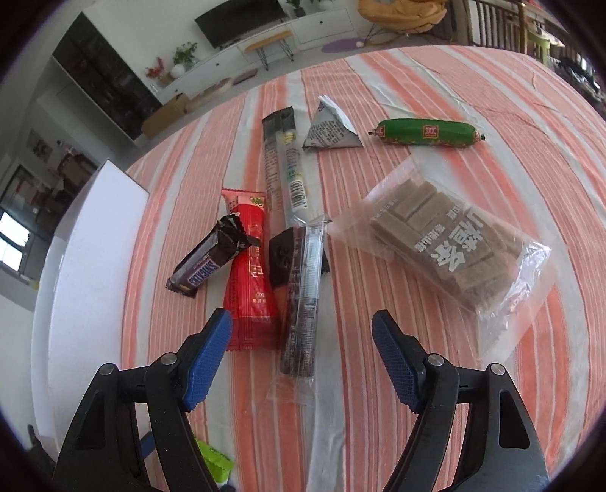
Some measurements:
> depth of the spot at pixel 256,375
Roughly 13.9 cm from the viewpoint.
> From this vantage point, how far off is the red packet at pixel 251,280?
14.5 cm.
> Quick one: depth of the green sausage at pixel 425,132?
Close to 15.3 cm.
